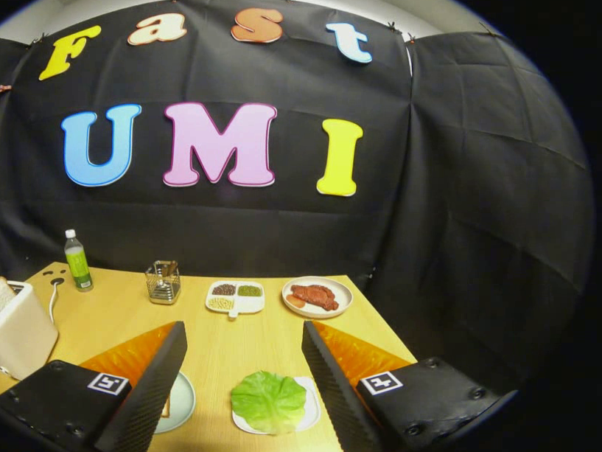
ok so the surface at (295, 391) and the surface at (357, 150), which one is further away from the camera in this shot
Reply in plain English.
Answer:
The surface at (357, 150) is further.
Taking 100 cm as the threshold, is the surface at (326, 309) beyond it from the camera? Reply YES or NO.
Answer:
NO
Going by depth from the camera, is the surface at (387, 244) the nearer one relative to the surface at (284, 396)? Reply YES or NO.
Answer:
NO
How far is the surface at (195, 386) from the surface at (326, 309)? Reply in plain English.
Answer:
About 39.2 cm.
